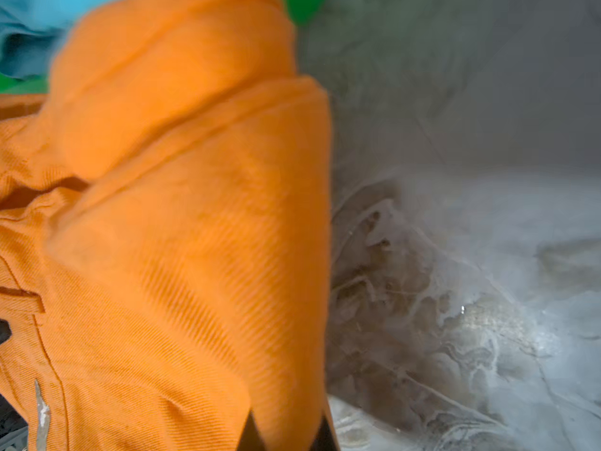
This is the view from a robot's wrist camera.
(1) Work out how far the surface at (62, 366) is from the camera's viewpoint. Answer in centimetres.
Solution: From the lens, the surface at (62, 366) is about 19.9 cm away.
(2) Checking: how far is the surface at (429, 225) from my camera right now, in centimetres?
Solution: Measured from the camera, the surface at (429, 225) is 17.9 cm away.
(3) From the viewpoint of this shot, is the surface at (487, 57) under 6 cm away?
Solution: no
(4) distance from camera to the surface at (516, 394), in centimetres?
Solution: Measured from the camera, the surface at (516, 394) is 17.2 cm away.
(5) Is the surface at (503, 325) less than 10 cm out from the lens?
Solution: no
(6) Could you work out the distance between the surface at (485, 204) and the surface at (516, 394), in centimetres?
Solution: Straight-line distance, the surface at (485, 204) to the surface at (516, 394): 9.6 cm.
(7) Depth to the surface at (485, 204), please. Answer in centimetres.
Solution: The estimated depth of the surface at (485, 204) from the camera is 16.3 cm.
(8) Looking at this photo, what's the depth of the surface at (388, 228), in centimetres?
Solution: From where the picture was taken, the surface at (388, 228) is about 19.2 cm away.
